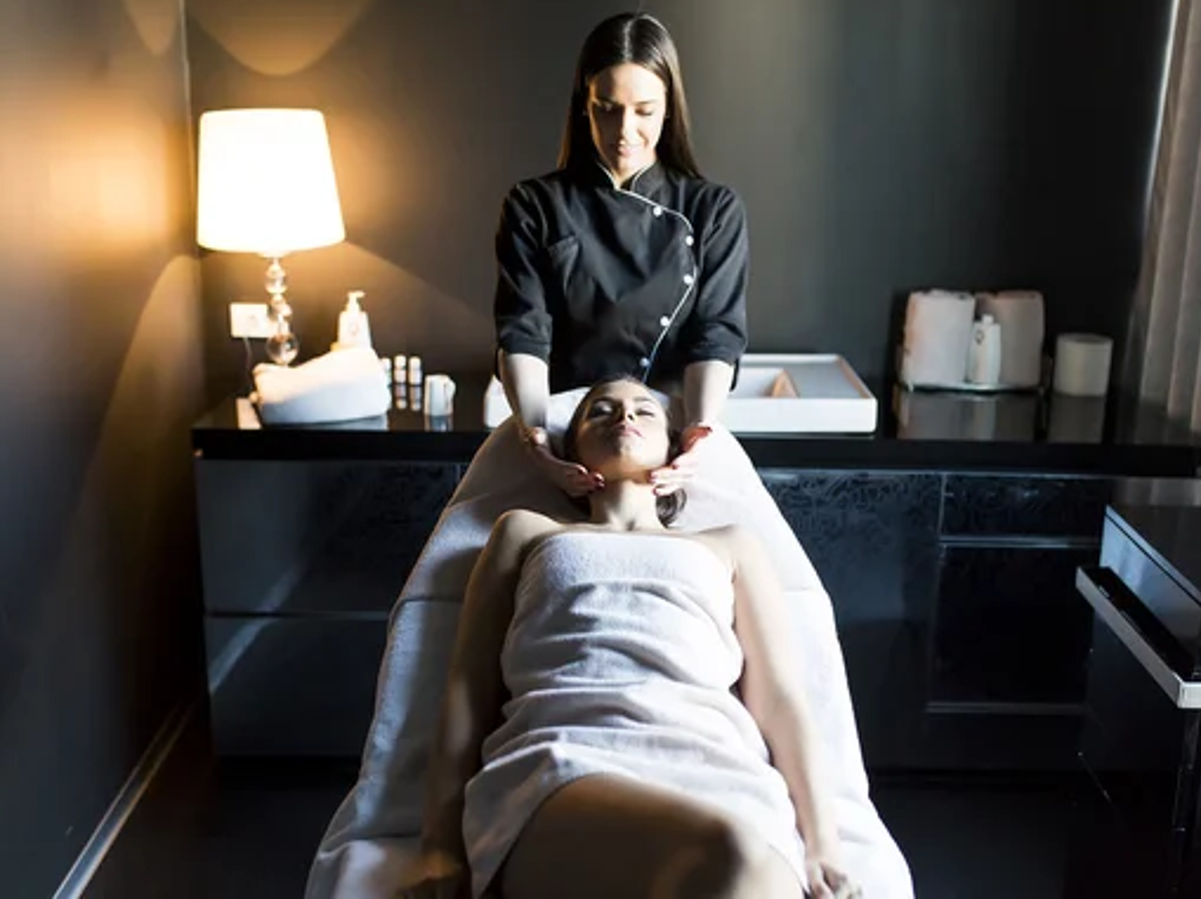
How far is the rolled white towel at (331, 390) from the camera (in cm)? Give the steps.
Edge pixels: (255, 396), (388, 380)
Physical size ≈ 25.9 cm
Apparent size = √((388 - 255)² + (396 - 380)²) = 134 px
Focal length ≈ 1260 px
Distance from the camera = focal length · physical size / apparent size = 1260 · 25.9 / 134 = 243.5 cm
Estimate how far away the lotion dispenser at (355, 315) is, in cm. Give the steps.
Edge pixels: (351, 290), (353, 348)
Physical size ≈ 12.4 cm
Apparent size = √((353 - 351)² + (348 - 290)²) = 58 px
Distance from the camera = focal length · physical size / apparent size = 1260 · 12.4 / 58 = 269.4 cm
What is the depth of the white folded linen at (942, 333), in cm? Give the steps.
Edge pixels: (937, 289), (937, 388)
Physical size ≈ 21.5 cm
Apparent size = 388 - 289 = 99 px
Distance from the camera = focal length · physical size / apparent size = 1260 · 21.5 / 99 = 273.6 cm
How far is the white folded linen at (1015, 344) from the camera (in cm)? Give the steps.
Edge pixels: (1010, 290), (1010, 389)
Physical size ≈ 21.6 cm
Apparent size = 389 - 290 = 99 px
Distance from the camera = focal length · physical size / apparent size = 1260 · 21.6 / 99 = 274.9 cm
